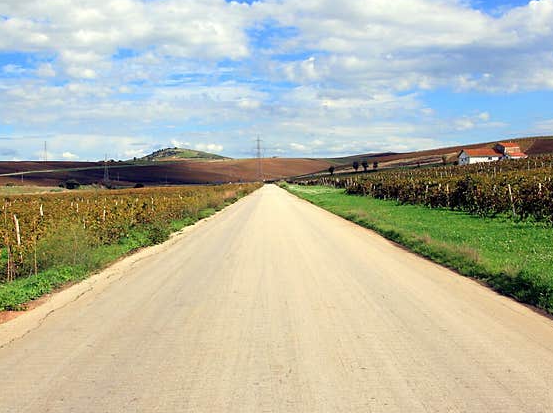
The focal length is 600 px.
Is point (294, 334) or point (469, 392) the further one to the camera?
point (294, 334)

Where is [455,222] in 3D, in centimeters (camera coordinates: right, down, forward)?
(736, 66, 2506)

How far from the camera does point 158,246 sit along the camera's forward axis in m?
20.9

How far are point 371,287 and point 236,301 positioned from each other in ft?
8.77

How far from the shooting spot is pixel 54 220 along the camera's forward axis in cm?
1847

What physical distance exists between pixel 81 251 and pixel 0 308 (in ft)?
19.6

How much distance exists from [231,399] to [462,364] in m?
2.52

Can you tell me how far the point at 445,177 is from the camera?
43791 mm

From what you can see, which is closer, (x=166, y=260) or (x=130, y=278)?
(x=130, y=278)

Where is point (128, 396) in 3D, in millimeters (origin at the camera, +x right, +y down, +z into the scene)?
(-1293, 1659, 5271)

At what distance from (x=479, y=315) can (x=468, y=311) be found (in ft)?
0.95

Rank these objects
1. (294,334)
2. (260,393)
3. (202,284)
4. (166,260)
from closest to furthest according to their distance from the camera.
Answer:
(260,393) < (294,334) < (202,284) < (166,260)

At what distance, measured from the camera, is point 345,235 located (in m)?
22.3

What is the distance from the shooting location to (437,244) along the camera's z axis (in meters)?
17.3

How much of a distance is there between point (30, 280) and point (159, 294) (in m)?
3.70

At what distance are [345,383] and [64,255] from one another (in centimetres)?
1157

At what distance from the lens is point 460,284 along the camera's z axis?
462 inches

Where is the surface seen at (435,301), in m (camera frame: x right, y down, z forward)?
(2.56, 1.53, 9.81)

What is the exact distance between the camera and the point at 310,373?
591 cm

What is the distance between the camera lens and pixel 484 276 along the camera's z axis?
12.5 meters

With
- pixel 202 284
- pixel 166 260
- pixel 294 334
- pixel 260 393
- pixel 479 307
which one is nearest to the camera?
pixel 260 393

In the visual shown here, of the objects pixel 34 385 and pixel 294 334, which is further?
pixel 294 334

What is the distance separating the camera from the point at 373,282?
11.6 m
